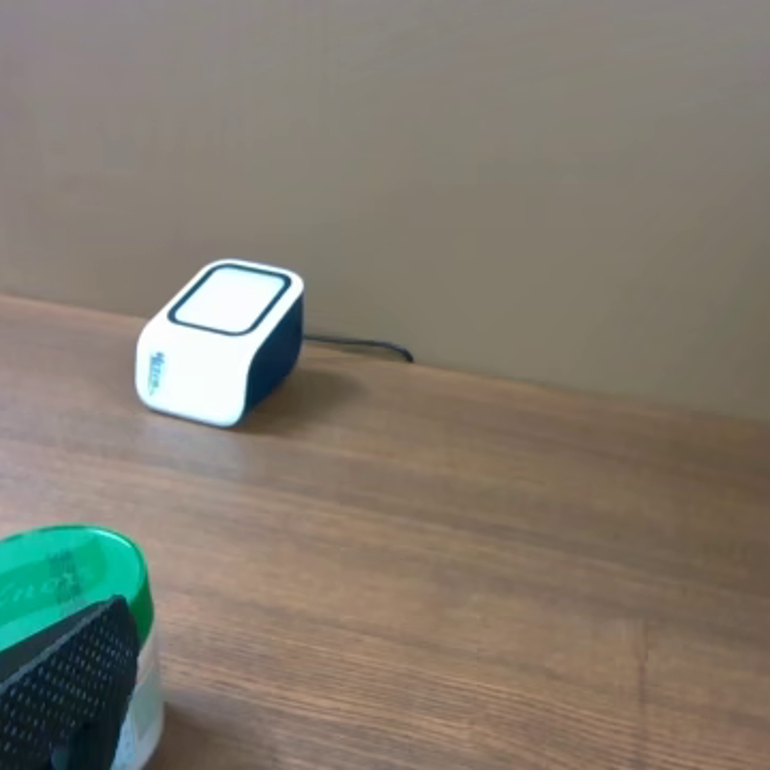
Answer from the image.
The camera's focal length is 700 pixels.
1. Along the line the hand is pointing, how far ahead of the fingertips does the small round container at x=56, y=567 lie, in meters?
0.116 m from the fingertips.
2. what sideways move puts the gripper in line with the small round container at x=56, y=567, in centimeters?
14.3 cm left, approximately.
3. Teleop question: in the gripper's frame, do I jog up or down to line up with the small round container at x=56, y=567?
It's down.
